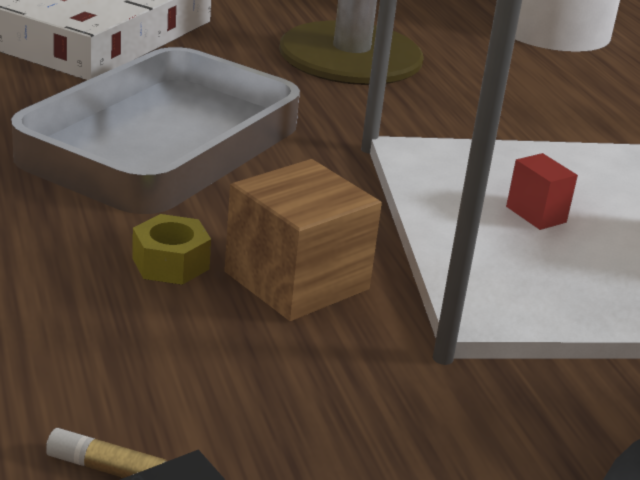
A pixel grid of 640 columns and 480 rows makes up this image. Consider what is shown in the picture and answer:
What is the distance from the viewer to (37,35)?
72.8 centimetres

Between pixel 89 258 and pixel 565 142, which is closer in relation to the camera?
pixel 89 258

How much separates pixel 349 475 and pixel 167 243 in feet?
0.556

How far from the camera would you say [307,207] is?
1.690 ft

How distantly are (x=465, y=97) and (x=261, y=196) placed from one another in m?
0.277

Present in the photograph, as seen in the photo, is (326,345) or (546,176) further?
(546,176)

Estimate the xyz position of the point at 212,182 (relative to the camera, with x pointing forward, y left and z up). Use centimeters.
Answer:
(62.7, 5.7, 3.1)

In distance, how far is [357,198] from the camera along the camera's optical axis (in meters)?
0.526

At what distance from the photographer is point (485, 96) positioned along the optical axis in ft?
1.458

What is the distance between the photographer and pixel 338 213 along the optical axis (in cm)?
51.3

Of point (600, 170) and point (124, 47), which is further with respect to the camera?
point (124, 47)

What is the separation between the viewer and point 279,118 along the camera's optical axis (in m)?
0.668

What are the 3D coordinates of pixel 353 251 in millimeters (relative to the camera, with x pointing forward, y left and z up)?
(530, -15, -5)

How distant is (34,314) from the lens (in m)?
0.510

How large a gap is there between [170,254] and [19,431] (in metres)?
0.119

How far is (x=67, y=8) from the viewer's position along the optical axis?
74.4 centimetres

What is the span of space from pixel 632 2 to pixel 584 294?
48.2cm
